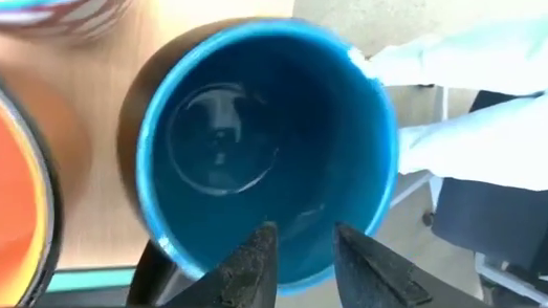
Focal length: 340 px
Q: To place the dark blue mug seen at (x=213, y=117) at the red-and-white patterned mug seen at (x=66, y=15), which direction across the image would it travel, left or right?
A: left
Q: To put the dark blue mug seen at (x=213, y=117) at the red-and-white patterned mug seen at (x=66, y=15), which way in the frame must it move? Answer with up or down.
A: up
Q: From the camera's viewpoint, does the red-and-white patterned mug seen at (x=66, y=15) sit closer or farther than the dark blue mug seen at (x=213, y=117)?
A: closer
